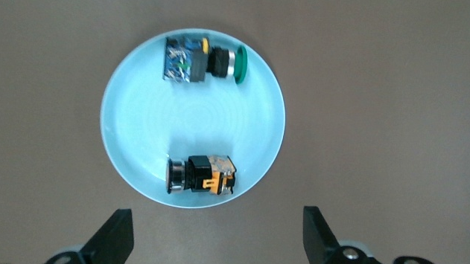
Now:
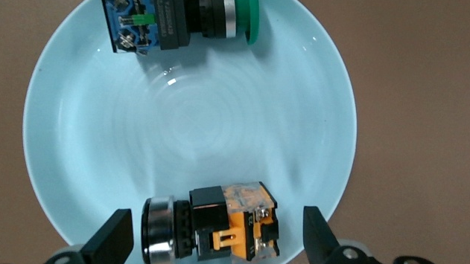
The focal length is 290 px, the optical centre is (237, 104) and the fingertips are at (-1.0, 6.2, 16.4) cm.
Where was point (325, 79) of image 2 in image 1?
[272, 106]
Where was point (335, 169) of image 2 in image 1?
[268, 154]
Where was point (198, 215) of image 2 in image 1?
[197, 171]
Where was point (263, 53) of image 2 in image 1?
[242, 86]
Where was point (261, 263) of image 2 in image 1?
[223, 196]
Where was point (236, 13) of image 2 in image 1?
[234, 67]
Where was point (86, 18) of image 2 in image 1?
[144, 51]
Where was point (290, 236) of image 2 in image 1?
[239, 185]
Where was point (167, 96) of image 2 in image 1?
[183, 103]
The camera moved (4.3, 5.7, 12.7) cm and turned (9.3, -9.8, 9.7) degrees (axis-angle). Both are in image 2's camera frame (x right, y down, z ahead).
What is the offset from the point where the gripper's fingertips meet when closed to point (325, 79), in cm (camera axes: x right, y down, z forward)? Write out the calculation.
In image 1: (272, 106)
Lens distortion: small
Without the rotation = (272, 106) rotated by (-9.3, 9.8, -9.7) degrees = (329, 144)
Disparity in y = 144 - 79 = 65 px
Pixels from centre = 144 - 104 = 40 px
Depth = (focal length × move down - pixels from centre × move ahead) / disparity = (290 × 5.7 - 40 × 12.7) / 65 = (1653 - 508) / 65 = 1145 / 65 = 17.6 cm
Right of the camera = (x - centre x) × depth / focal length = (325 - 237) × 17.6 / 290 = 5.3 cm
Down from the camera = (y - centre y) × depth / focal length = (79 - 104) × 17.6 / 290 = -1.5 cm
From the fingertips = (right, down, depth) - fingertips = (5.3, -1.5, 17.6) - (-1.0, 6.2, 16.4) = (6.3, -7.7, 1.2) cm
If I closed now, would that point be between the fingertips? no
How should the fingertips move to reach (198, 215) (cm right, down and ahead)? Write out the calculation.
In image 1: (197, 171)
Lens distortion: small
Without the rotation = (197, 171) rotated by (-9.3, 9.8, -9.7) degrees = (262, 224)
Disparity in x = 262 - 198 = 64 px
Pixels from centre = 262 - 237 = 25 px
Depth = (focal length × move right - pixels from centre × move ahead) / disparity = (290 × 4.3 - 25 × 12.7) / 64 = (1247 - 317.5) / 64 = 929.5 / 64 = 14.5 cm
Right of the camera = (x - centre x) × depth / focal length = (198 - 237) × 14.5 / 290 = -1.9 cm
Down from the camera = (y - centre y) × depth / focal length = (215 - 104) × 14.5 / 290 = 5.5 cm
From the fingertips = (right, down, depth) - fingertips = (-1.9, 5.5, 14.5) - (-1.0, 6.2, 16.4) = (-0.9, -0.7, -1.9) cm
If I closed now, would that point be between the fingertips? yes
